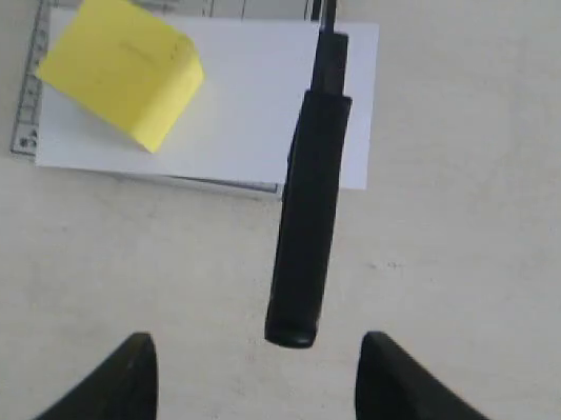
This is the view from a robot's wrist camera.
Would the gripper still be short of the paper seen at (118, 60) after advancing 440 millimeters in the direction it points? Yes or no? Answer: no
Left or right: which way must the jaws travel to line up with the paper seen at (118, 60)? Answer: Left, no doubt.
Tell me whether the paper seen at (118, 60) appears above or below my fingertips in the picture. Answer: In the picture, the paper seen at (118, 60) is above the fingertips.
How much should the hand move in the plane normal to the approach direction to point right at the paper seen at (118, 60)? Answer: Shift 71 millimeters left and 60 millimeters up.
